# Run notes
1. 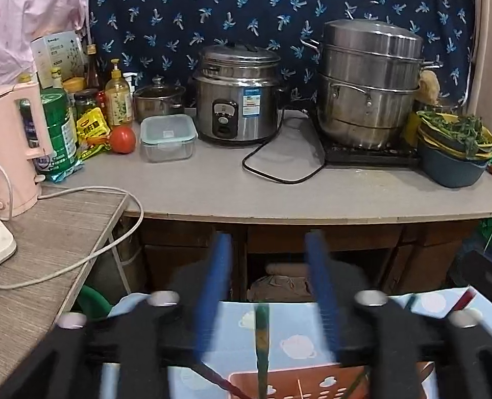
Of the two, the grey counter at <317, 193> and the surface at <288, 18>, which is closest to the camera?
The grey counter at <317, 193>
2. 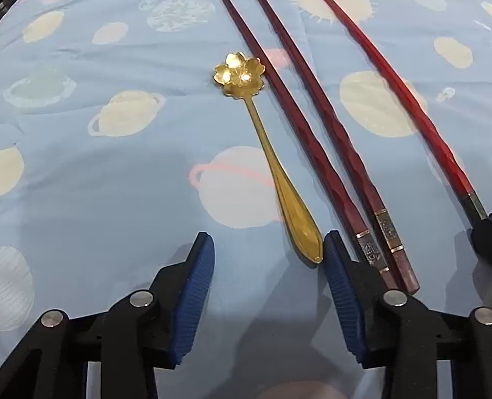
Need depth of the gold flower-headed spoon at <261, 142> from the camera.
15.2 centimetres
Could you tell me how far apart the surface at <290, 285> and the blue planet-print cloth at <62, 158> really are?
13.5 centimetres
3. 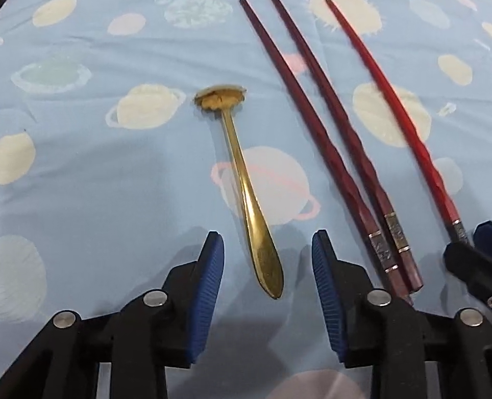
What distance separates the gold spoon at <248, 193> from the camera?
14.6 centimetres
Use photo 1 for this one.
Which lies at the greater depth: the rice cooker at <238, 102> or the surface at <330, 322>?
The rice cooker at <238, 102>
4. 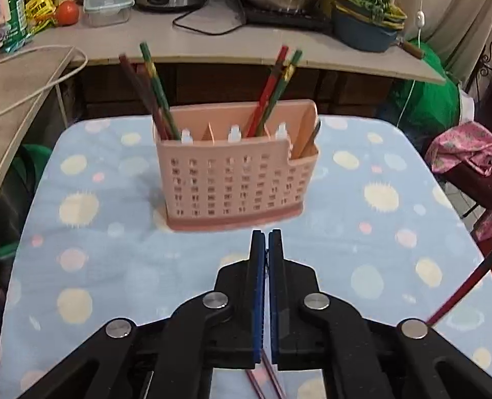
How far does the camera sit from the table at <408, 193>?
48.1 centimetres
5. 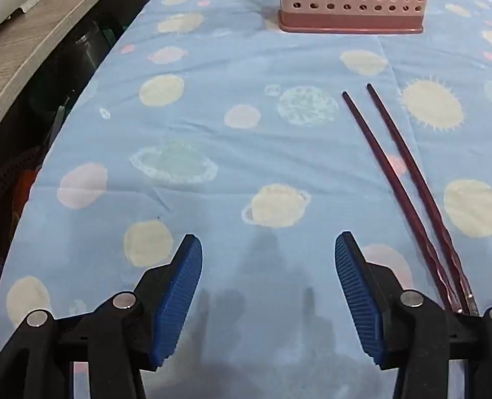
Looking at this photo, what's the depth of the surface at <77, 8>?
29.3 centimetres
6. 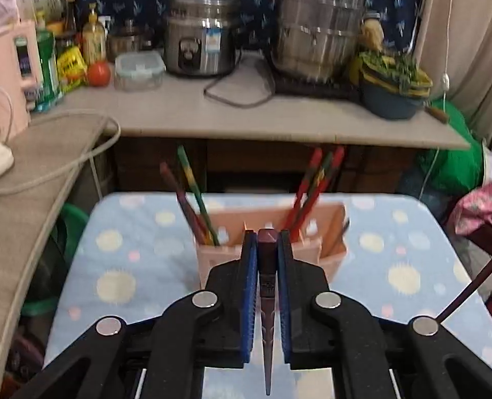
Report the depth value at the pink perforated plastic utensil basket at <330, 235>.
42.0 centimetres
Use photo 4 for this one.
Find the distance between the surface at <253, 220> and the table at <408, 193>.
27.5 centimetres
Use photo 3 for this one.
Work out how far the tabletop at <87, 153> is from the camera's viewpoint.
15.2 centimetres
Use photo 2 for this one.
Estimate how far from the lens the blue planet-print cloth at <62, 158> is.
15.3 centimetres
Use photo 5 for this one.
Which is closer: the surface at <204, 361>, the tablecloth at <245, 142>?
The surface at <204, 361>
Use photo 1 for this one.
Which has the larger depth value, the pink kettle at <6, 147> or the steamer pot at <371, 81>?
The steamer pot
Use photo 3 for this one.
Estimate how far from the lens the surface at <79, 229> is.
13.6 centimetres
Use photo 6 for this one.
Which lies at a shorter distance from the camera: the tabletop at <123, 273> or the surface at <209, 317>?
The surface at <209, 317>
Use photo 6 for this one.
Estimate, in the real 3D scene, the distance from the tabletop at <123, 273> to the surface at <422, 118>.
99.3 centimetres
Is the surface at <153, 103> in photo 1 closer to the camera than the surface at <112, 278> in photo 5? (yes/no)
No
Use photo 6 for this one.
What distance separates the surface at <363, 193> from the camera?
107.4 centimetres
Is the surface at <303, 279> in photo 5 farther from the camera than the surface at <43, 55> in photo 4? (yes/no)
No
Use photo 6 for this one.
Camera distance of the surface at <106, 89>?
84.8 centimetres
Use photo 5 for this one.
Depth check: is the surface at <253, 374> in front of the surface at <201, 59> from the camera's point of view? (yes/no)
Yes
